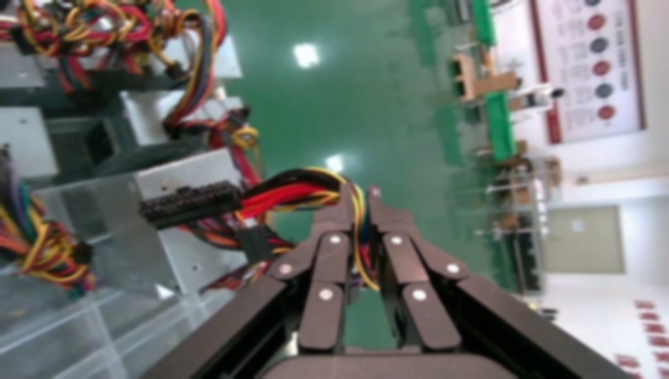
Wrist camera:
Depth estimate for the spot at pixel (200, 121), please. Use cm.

About 41.0 centimeters.

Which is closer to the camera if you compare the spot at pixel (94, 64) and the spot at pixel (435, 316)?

The closer one is the spot at pixel (435, 316).

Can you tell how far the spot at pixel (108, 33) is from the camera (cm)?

33.1 centimeters.

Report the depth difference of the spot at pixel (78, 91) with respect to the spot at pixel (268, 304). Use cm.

It's 24.2 centimeters farther away.

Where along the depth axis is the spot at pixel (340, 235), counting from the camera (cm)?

Maybe 11.9 centimeters.

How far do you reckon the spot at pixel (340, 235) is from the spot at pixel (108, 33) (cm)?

That's roughly 35.1 centimeters.

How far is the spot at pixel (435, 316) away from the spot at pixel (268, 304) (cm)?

It's about 4.1 centimeters.

